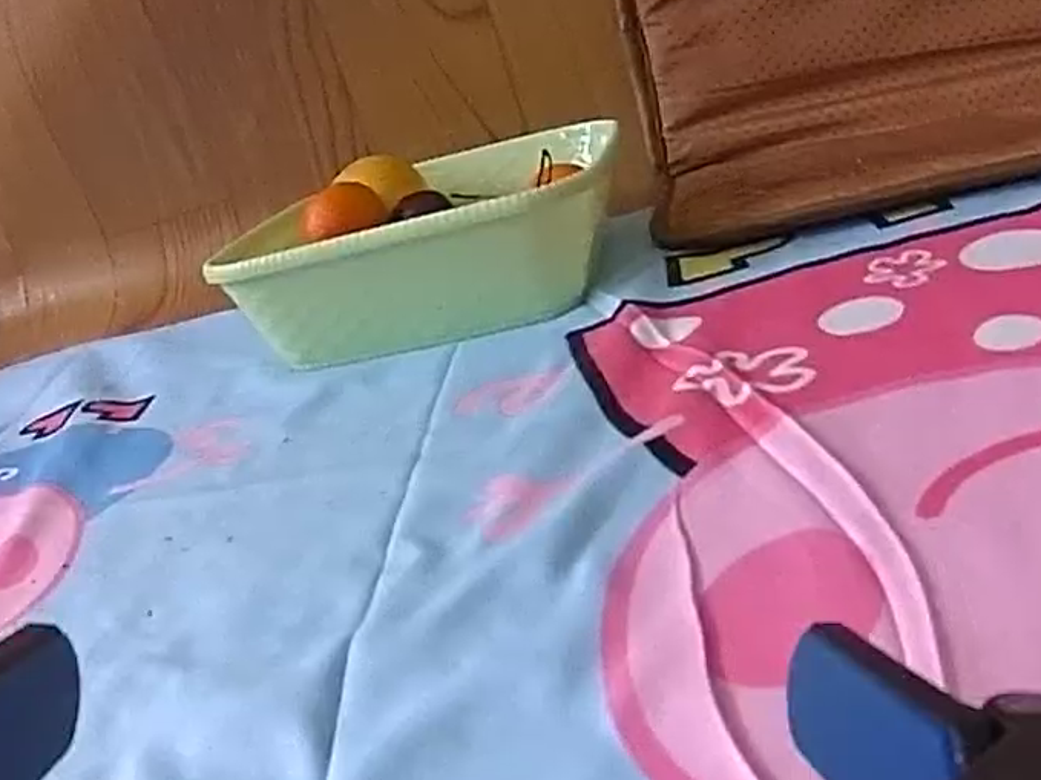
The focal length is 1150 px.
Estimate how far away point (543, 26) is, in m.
0.596
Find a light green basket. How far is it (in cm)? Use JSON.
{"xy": [468, 272], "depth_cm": 44.0}
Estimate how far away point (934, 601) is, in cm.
22.0
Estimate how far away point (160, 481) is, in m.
0.413
